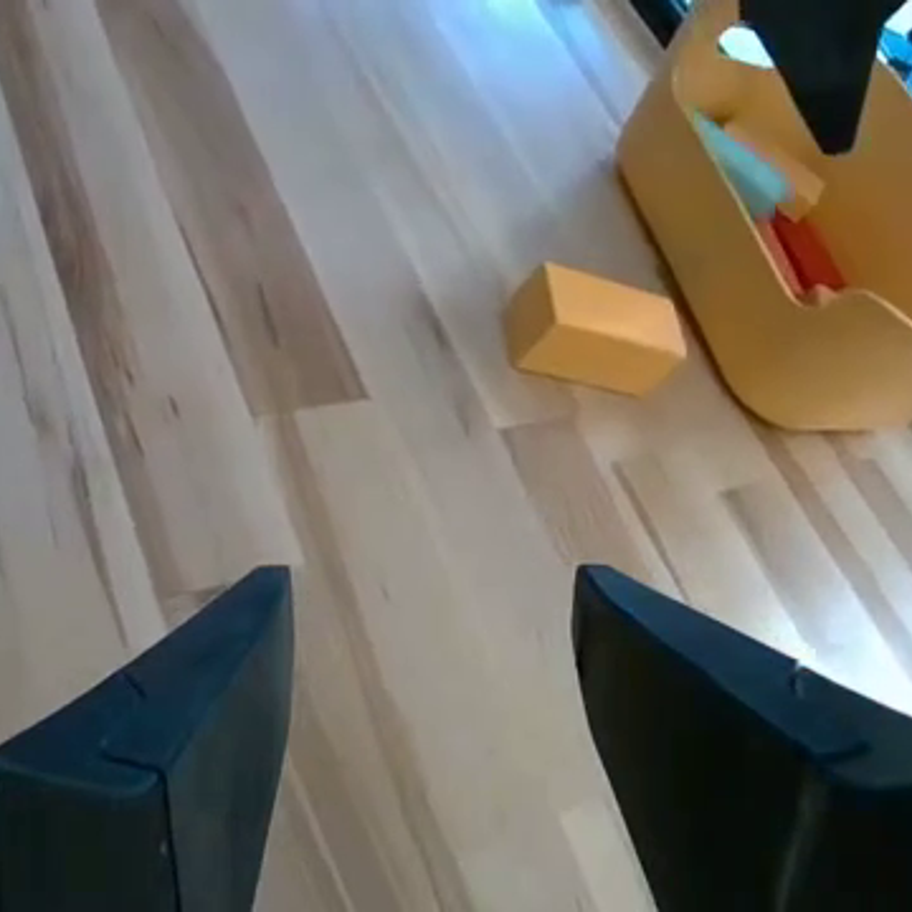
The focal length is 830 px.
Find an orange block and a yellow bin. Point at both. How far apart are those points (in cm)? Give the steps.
Orange block: pixel (594, 330), depth ~ 29.4 cm
Yellow bin: pixel (875, 368), depth ~ 30.9 cm
Offset across the image ~ 11.1 cm
Depth offset = 30.9 - 29.4 = 1.5 cm
Total distance = sqrt(offset across the image**2 + depth offset**2) = sqrt(11.1**2 + 1.5**2) = 11.2 cm
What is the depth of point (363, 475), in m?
0.258
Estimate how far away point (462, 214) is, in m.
0.346
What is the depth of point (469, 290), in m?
0.323
